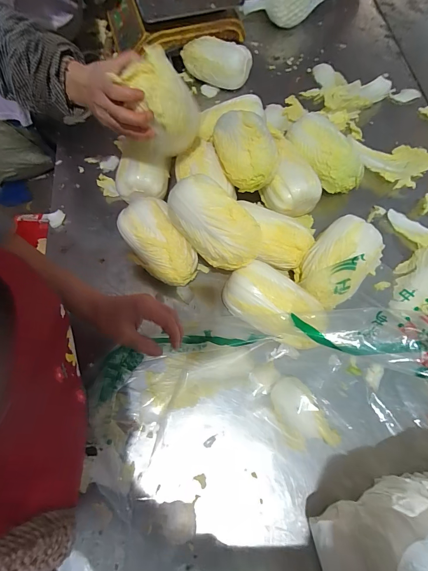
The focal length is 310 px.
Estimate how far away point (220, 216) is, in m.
0.456
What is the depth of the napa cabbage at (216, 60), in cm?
77.2
